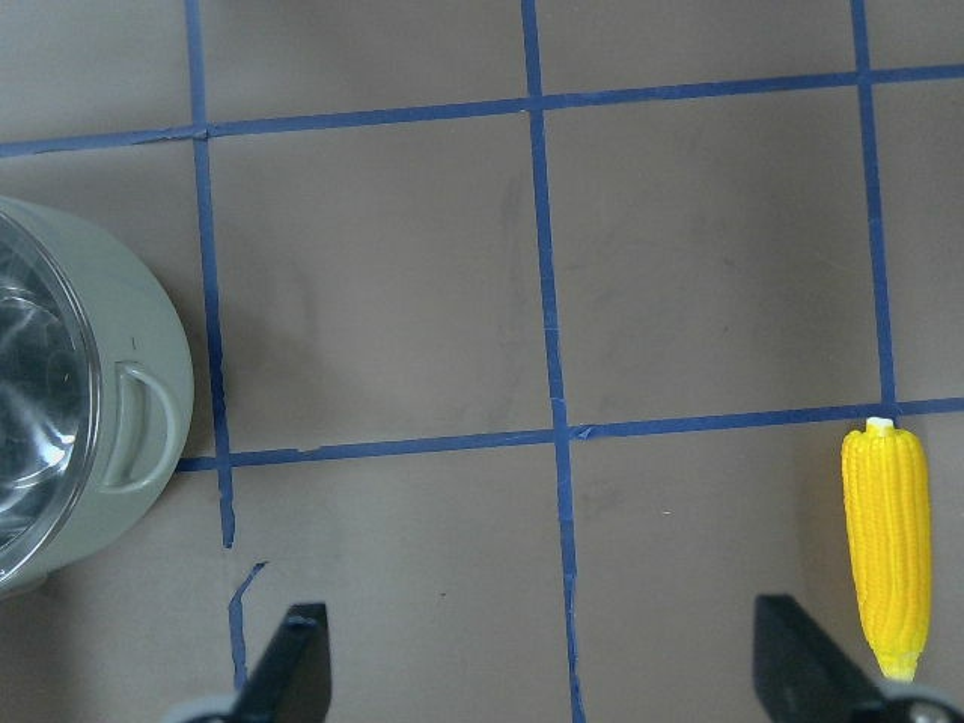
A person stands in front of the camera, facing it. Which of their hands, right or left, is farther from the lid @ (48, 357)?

left

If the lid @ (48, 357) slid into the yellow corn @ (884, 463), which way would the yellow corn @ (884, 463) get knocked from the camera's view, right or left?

right

